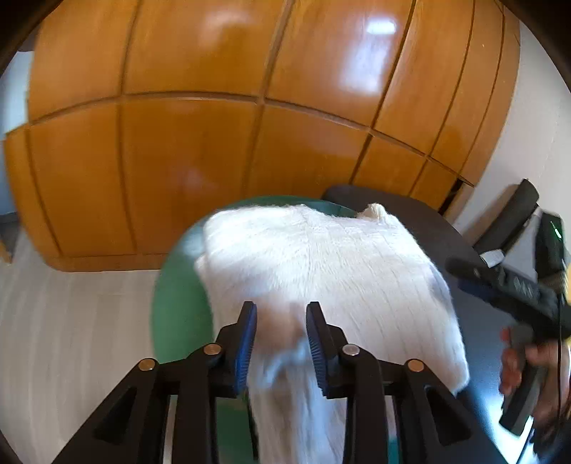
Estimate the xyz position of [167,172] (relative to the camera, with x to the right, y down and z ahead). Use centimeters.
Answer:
(-32.8, -21.5, 55.3)

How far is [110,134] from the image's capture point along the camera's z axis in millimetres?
406

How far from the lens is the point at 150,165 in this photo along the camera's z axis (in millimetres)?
522

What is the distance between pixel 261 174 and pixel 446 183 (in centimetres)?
93.3

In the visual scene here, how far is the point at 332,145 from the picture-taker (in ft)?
2.023

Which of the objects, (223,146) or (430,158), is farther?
(430,158)

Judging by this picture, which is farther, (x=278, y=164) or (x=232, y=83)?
(x=278, y=164)

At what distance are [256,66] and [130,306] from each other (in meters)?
0.925

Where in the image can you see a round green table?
(175, 303)

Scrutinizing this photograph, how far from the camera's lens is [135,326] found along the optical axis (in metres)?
0.660

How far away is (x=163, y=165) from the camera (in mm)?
536

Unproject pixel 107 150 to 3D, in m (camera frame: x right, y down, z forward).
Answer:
(-0.491, -0.274, 0.435)

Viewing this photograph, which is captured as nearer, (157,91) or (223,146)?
(157,91)

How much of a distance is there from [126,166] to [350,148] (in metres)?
0.692

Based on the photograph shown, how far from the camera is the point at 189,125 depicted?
0.481 m

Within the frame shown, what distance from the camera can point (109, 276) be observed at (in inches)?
29.90

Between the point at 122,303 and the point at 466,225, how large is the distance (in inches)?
76.37

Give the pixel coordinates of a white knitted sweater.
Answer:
(321,268)

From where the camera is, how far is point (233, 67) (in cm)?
39.8
